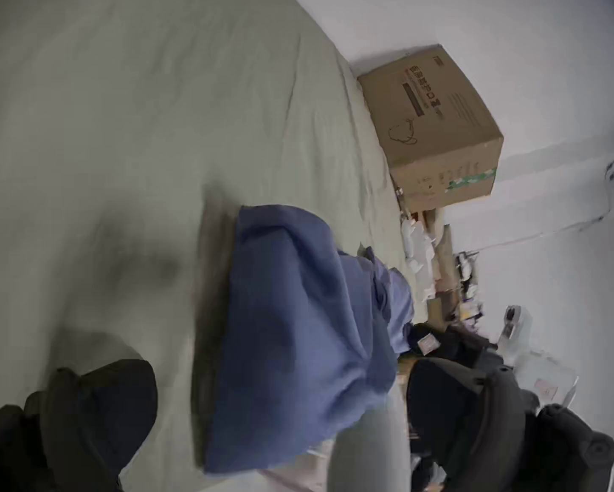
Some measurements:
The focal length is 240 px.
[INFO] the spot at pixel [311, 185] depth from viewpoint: 25.4 centimeters
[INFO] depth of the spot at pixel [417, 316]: 82.7 centimeters
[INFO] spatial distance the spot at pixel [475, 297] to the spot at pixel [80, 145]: 335.5 centimeters
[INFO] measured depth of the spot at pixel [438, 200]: 113.8 centimeters
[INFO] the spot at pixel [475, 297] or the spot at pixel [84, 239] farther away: the spot at pixel [475, 297]
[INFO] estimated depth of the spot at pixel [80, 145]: 7.2 centimeters
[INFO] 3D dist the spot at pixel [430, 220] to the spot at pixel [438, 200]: 29.7 centimeters
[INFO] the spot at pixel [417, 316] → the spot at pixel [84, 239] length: 94.8 centimeters
